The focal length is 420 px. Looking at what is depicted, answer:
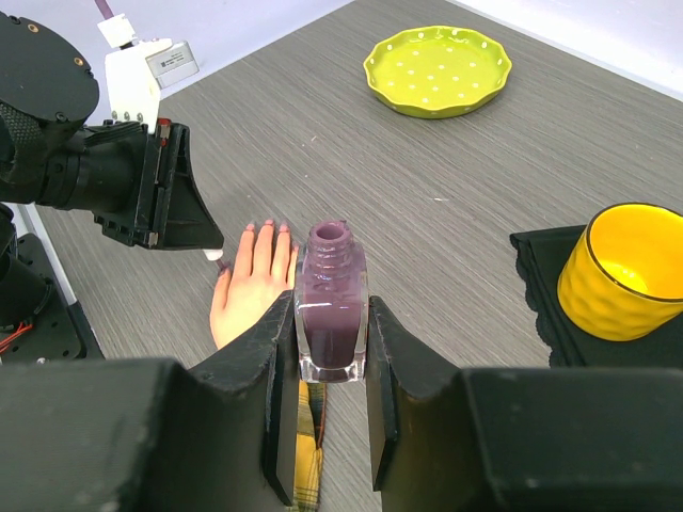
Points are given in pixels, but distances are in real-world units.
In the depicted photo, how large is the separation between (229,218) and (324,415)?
0.825ft

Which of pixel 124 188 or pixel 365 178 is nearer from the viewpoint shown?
pixel 124 188

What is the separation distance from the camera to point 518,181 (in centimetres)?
46.6

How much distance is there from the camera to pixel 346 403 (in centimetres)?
35.5

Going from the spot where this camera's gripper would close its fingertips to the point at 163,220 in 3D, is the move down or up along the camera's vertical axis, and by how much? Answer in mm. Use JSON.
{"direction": "up", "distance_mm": 45}

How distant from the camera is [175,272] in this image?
17.75 inches

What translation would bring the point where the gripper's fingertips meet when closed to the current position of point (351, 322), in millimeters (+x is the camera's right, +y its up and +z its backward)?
(5, 0, 38)

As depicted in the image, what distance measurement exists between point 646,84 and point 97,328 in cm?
71.1

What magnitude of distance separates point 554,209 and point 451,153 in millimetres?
134

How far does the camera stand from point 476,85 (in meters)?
0.553

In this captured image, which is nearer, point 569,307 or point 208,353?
point 569,307

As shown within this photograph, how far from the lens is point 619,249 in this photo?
0.360m

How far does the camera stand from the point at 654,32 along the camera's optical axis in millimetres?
519

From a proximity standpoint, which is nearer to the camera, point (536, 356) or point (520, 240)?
point (536, 356)

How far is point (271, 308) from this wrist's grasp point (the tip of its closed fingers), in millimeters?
30

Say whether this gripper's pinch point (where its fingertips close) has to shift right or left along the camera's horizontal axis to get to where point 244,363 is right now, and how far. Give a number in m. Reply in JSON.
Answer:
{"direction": "left", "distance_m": 0.017}

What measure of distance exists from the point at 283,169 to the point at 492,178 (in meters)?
0.249

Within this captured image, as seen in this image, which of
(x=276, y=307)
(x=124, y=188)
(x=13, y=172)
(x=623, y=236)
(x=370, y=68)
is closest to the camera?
(x=276, y=307)

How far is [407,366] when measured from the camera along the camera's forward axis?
0.270 ft

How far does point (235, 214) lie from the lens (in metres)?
0.487

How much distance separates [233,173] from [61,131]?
31.3cm

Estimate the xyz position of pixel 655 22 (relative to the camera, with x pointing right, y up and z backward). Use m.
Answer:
(0.387, 0.288, -0.514)

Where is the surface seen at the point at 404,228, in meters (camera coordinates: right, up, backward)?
(0.066, 0.029, -0.449)

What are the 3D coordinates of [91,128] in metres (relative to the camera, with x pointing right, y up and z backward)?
(-0.176, 0.089, -0.290)

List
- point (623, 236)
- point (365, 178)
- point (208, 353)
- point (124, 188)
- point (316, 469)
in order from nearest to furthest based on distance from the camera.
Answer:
point (124, 188) → point (316, 469) → point (623, 236) → point (208, 353) → point (365, 178)

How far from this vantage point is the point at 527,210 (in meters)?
0.443

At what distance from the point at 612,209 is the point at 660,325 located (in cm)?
11.4
